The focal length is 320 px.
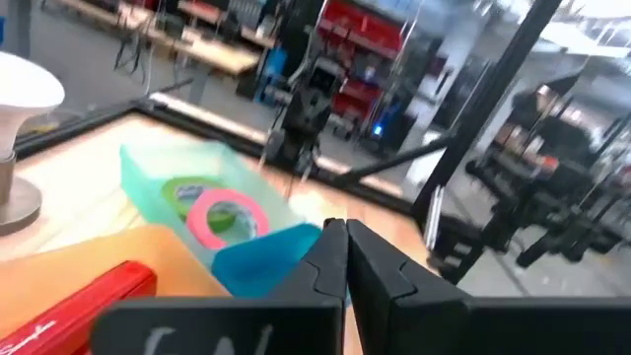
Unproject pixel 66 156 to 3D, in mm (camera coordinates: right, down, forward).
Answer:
(-398, -39, 500)

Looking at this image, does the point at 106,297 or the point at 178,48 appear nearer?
the point at 106,297

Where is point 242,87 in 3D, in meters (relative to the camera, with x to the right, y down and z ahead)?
(-0.860, -1.056, 3.597)

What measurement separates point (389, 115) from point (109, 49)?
331.1 centimetres

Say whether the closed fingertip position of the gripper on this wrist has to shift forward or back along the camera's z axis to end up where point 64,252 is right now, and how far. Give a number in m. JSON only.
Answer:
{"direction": "forward", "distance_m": 0.176}

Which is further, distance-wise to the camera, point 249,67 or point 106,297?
point 249,67

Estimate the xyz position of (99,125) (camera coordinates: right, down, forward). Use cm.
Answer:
(-42.3, -10.6, 61.1)

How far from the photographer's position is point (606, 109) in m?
3.012

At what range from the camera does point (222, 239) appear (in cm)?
47.2

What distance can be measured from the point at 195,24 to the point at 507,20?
347.7 centimetres

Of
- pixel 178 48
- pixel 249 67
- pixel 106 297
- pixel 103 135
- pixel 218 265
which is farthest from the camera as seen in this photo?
pixel 249 67

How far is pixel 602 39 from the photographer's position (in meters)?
3.123

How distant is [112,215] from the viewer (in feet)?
1.416

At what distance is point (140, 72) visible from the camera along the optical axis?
2877 mm

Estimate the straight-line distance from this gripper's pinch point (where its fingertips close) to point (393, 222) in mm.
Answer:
679

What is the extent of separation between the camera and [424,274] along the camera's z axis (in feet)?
0.222

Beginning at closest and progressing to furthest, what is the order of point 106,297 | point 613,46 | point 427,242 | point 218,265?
point 106,297
point 218,265
point 427,242
point 613,46

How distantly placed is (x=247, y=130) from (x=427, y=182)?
1.625 feet

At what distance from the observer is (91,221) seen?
409 millimetres

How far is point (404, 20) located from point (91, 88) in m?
3.341

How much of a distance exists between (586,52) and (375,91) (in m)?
2.156

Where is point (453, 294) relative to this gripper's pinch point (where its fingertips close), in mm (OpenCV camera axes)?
(15, 2, -50)

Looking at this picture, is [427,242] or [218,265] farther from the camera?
[427,242]

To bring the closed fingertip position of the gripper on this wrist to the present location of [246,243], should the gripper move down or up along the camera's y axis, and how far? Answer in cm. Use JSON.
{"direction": "down", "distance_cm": 5.6}

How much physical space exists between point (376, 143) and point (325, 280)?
4.076 metres

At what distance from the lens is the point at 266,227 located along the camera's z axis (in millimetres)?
479

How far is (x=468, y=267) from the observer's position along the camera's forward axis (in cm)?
86.8
